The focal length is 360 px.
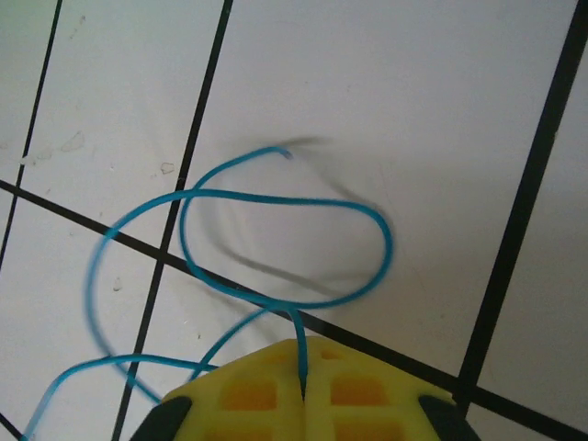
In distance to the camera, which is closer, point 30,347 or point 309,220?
point 309,220

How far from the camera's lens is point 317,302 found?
3.93 inches

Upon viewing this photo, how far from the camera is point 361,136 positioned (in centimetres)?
9.7

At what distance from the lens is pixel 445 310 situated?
8.6 cm

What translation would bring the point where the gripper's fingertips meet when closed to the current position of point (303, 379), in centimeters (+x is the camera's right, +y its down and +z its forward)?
(0.0, -0.5, -2.4)

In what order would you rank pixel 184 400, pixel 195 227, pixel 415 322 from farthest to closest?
1. pixel 195 227
2. pixel 415 322
3. pixel 184 400

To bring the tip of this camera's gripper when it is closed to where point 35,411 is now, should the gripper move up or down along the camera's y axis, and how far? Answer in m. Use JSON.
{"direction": "down", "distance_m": 0.045}

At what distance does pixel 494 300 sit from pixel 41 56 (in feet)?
0.686

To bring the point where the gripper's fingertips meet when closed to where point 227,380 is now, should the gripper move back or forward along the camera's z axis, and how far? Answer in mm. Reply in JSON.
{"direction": "back", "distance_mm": 23}

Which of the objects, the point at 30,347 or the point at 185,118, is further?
the point at 30,347

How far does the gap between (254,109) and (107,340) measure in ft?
0.332

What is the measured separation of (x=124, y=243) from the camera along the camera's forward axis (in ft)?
0.445

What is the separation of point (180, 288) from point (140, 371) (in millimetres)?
35

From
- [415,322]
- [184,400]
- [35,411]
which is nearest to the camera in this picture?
[184,400]

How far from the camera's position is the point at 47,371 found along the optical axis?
0.151 meters

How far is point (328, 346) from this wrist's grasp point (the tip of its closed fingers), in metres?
0.013

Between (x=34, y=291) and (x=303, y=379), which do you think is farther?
(x=34, y=291)

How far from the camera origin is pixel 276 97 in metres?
0.110

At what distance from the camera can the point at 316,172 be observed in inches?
4.04

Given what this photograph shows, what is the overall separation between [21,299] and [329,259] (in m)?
0.150

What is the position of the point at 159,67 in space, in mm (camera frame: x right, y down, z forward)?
(-50, -58, 133)

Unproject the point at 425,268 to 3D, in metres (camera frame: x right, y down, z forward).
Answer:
(0.032, 0.011, 0.088)

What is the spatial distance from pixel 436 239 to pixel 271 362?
0.158 ft

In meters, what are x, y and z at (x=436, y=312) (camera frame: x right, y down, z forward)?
(0.034, 0.021, 0.086)

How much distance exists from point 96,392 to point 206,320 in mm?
61

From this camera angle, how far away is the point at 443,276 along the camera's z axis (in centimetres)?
8.6

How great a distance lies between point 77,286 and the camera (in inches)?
5.76
